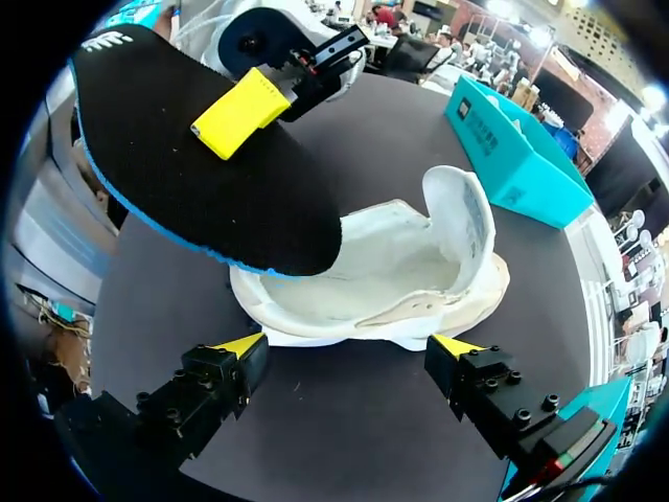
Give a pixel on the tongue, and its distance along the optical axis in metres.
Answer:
(460, 209), 0.115 metres

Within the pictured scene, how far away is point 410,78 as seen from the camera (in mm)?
1213

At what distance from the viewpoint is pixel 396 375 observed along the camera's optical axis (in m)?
0.20

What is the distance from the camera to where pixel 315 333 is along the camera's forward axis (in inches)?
5.26

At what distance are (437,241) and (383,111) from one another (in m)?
0.43

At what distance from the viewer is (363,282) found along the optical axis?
16.7 centimetres

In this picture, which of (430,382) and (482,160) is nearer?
(430,382)

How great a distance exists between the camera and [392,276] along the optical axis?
0.549ft

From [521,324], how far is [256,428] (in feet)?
1.21

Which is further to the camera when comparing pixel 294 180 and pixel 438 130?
pixel 438 130

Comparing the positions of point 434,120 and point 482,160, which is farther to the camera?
point 434,120

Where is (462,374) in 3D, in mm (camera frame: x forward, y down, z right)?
(69, 46, 44)

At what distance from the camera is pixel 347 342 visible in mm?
212

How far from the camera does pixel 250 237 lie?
7.3 cm

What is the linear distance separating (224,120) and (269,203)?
1.58 inches

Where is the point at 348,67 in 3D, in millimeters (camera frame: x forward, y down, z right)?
(105, -125, 0)

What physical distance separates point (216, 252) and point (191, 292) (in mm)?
207

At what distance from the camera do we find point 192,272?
0.711ft
